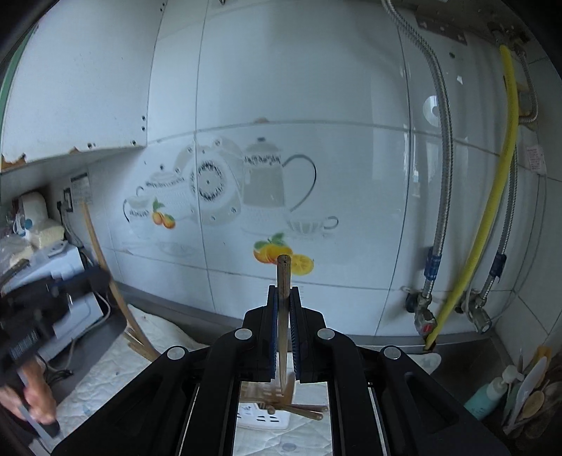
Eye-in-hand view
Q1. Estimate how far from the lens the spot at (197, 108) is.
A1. 29.2 centimetres

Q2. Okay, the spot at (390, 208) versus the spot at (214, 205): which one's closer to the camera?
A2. The spot at (390, 208)

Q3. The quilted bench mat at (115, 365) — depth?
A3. 34.6 centimetres

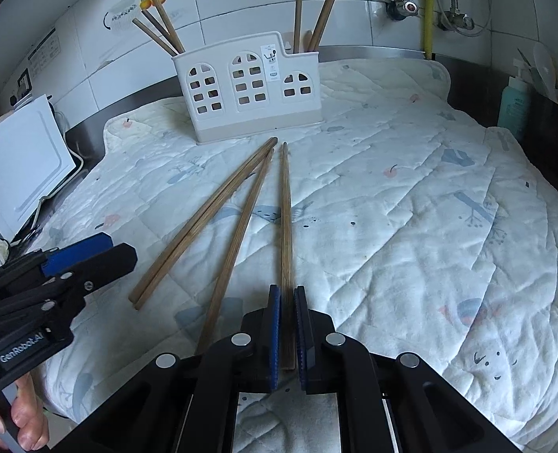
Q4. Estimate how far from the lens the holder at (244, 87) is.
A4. 27.9 centimetres

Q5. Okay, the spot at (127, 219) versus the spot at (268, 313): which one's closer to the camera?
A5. The spot at (268, 313)

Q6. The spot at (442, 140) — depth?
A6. 24.2 centimetres

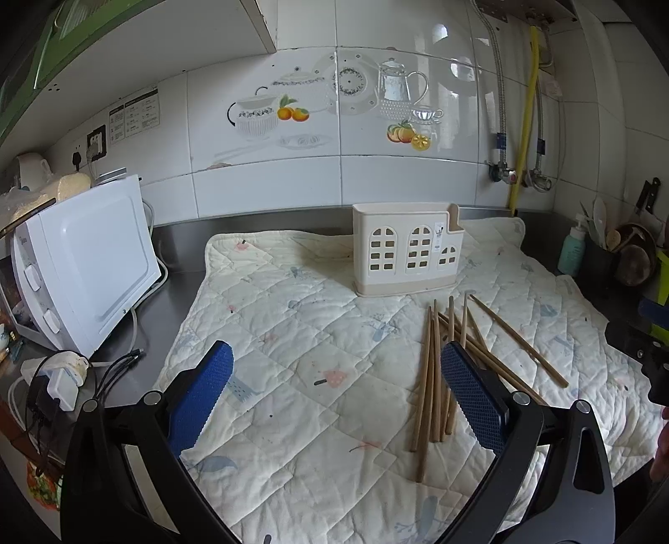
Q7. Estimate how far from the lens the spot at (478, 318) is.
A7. 35.4 centimetres

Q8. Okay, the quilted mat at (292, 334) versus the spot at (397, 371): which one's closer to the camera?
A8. The spot at (397, 371)

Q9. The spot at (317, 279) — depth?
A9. 47.9 centimetres

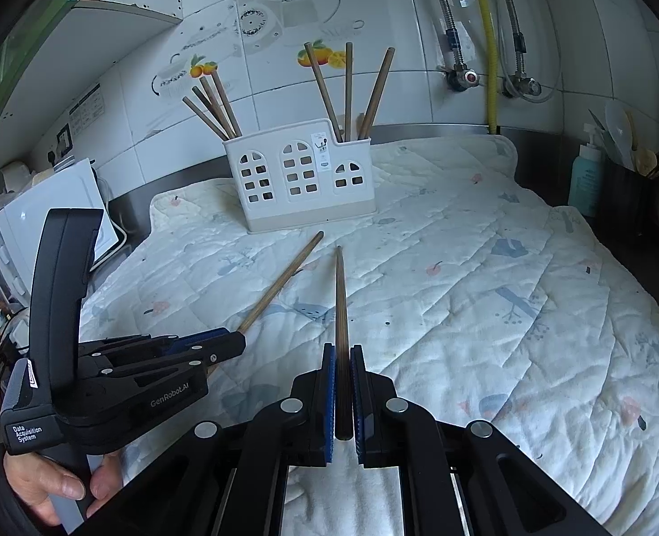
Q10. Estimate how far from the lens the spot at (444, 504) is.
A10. 3.8 centimetres

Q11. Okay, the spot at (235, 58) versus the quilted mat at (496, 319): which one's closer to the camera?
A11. The quilted mat at (496, 319)

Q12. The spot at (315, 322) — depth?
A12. 21.3 centimetres

